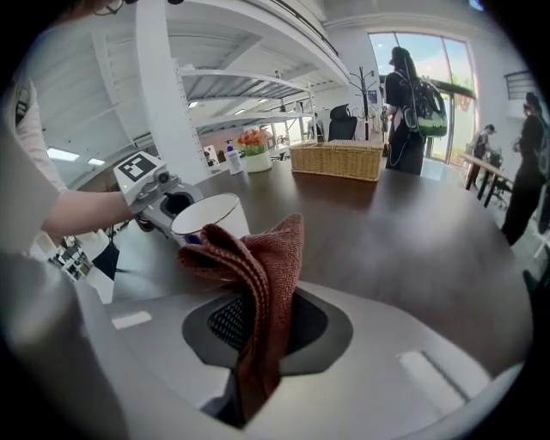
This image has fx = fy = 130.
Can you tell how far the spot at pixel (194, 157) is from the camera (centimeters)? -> about 75.8 centimeters
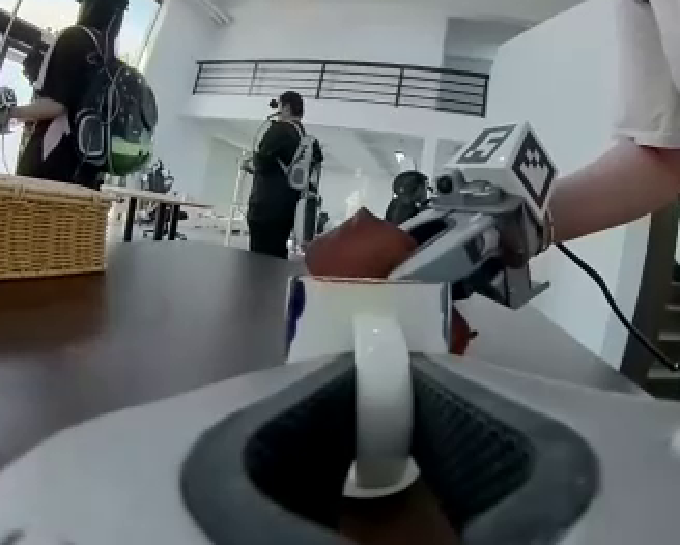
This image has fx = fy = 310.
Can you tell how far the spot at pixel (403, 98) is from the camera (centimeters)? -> about 465.9 centimeters
